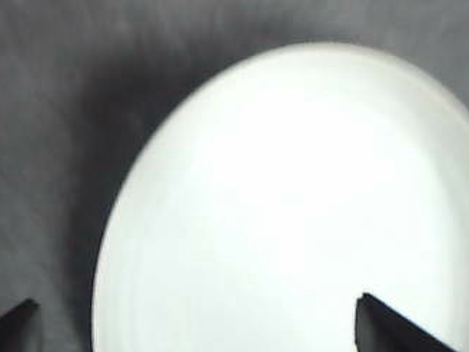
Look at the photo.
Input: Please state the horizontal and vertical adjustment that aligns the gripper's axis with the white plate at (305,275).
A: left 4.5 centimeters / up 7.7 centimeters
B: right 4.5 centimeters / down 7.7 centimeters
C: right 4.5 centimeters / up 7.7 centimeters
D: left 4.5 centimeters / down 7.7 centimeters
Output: B
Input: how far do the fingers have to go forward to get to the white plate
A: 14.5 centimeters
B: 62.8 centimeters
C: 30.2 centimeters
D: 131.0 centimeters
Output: A
